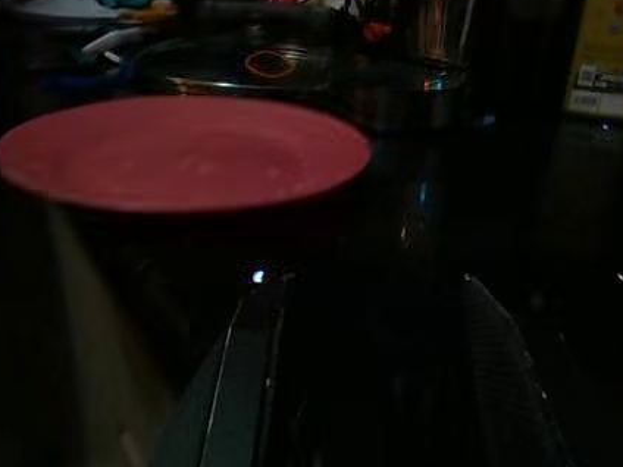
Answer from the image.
[request] Can you tell how far point column 53, row 68 is from the camera?
A. 583 millimeters B. 61 millimeters C. 274 millimeters D. 129 millimeters
[reply] A. 583 millimeters
[request] If I'm looking through this camera, how far away is point column 553, row 450?
A. 140 millimeters B. 71 millimeters
[reply] B. 71 millimeters
[request] Who's farther from the camera here, point column 55, row 141 or point column 246, row 28?
A. point column 55, row 141 B. point column 246, row 28
[reply] B. point column 246, row 28
[request] Tell me if point column 106, row 30 is nearer to the camera than 400 millimeters.
A. Yes B. No
[reply] B. No
[request] Checking: how far is point column 141, row 178 from my camera right now?
A. 89 millimeters B. 333 millimeters C. 138 millimeters D. 214 millimeters
[reply] B. 333 millimeters
[request] Check whether the distance from the camera to point column 400, row 132 is below 600 millimeters.
A. Yes B. No
[reply] A. Yes
[request] What distance is there between point column 246, row 28 and point column 400, row 132?
A. 410 millimeters B. 115 millimeters C. 268 millimeters D. 176 millimeters
[reply] C. 268 millimeters
